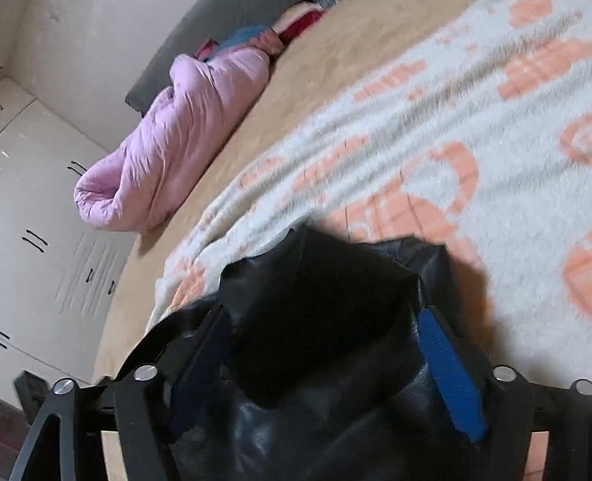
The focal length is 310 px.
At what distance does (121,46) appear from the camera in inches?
70.04

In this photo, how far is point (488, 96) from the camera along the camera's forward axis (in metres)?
0.258

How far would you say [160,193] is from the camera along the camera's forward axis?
3.425ft

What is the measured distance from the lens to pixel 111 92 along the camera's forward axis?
209.0 cm

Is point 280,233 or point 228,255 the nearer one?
point 280,233

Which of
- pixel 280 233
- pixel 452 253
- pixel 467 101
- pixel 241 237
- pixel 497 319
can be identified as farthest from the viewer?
pixel 241 237

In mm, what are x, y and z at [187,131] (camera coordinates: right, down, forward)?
(-367, -356, 947)

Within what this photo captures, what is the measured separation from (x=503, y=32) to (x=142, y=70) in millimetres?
2479

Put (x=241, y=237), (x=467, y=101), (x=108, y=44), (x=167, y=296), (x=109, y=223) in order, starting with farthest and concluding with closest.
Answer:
(x=108, y=44), (x=109, y=223), (x=167, y=296), (x=241, y=237), (x=467, y=101)

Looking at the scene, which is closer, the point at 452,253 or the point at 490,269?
the point at 490,269

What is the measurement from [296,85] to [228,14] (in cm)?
127.5

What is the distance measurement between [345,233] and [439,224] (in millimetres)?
112

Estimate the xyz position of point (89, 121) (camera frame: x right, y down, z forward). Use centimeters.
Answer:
(-198.4, -109.2, 230.7)

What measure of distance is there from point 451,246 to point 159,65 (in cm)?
229.9

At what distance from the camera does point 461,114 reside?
0.915 feet

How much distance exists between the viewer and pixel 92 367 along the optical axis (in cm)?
180.5

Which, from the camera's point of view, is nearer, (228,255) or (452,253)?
(452,253)

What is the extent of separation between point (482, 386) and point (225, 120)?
107.9 centimetres

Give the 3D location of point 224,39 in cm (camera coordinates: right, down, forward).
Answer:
(-48.5, -126.0, 163.2)

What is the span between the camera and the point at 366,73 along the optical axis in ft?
1.669

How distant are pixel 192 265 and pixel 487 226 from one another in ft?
1.700

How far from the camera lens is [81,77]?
1954 millimetres

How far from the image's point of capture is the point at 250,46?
46.13 inches
